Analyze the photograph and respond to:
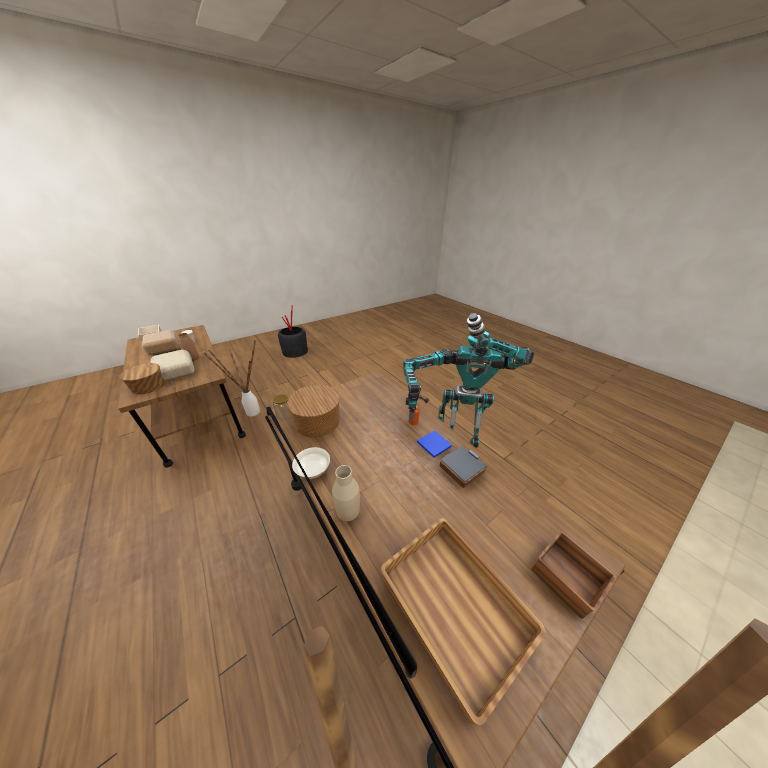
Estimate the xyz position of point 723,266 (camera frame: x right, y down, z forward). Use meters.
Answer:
(4.005, -1.386, 3.197)

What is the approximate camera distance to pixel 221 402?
276.6 centimetres

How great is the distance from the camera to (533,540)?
47.60 inches

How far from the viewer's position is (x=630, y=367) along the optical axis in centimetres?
409.2

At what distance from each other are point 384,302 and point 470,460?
529.8cm

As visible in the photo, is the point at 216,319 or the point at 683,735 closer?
the point at 683,735

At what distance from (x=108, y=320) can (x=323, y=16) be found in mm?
4215

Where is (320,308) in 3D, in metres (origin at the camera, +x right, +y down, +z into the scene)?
(-1.265, -1.504, 5.401)

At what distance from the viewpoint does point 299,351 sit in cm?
419.3

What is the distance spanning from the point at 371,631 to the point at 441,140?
7.215 m

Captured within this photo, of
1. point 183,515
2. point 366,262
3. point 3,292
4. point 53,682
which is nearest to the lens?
point 53,682

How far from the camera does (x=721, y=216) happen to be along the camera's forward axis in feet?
10.155

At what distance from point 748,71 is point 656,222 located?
1305 mm

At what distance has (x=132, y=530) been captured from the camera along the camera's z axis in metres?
2.056

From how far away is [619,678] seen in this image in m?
1.444

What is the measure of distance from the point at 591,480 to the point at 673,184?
378.7 cm

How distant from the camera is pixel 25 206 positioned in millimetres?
2893

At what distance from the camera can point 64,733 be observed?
128.5 cm

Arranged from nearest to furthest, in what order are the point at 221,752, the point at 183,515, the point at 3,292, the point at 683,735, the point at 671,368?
the point at 683,735 → the point at 221,752 → the point at 183,515 → the point at 3,292 → the point at 671,368

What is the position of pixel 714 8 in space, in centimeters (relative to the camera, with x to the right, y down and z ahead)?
(275.2, -312.6, 225.7)

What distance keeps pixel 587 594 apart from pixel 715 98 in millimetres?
5074

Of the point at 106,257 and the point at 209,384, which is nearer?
the point at 209,384
